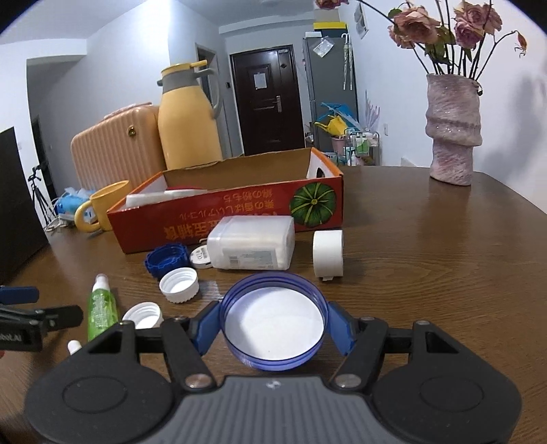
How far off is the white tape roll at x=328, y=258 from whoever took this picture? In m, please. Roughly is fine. I'd estimate 0.22m.
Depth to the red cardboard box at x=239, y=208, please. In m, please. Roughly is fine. I'd say 0.31m.
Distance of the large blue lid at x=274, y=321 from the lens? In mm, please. The depth is 137mm.
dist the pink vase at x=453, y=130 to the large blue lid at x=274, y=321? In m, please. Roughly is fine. About 0.51m, straight-line.
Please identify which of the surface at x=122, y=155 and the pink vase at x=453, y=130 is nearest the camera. The closer one is the pink vase at x=453, y=130.
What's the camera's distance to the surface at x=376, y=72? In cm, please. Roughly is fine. Roughly 152cm from the viewpoint.
